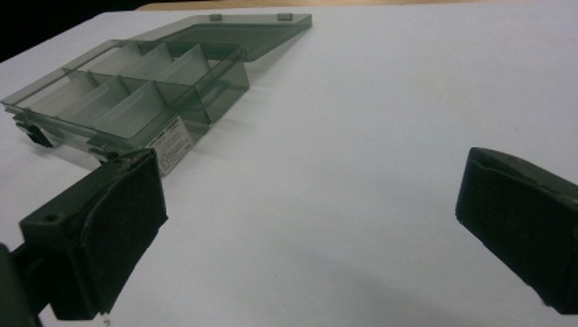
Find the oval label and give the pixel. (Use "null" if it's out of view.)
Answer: null
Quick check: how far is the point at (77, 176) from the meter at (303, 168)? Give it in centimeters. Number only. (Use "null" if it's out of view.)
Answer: null
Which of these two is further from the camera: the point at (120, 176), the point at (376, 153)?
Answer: point at (376, 153)
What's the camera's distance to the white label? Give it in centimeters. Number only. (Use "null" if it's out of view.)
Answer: 21.7
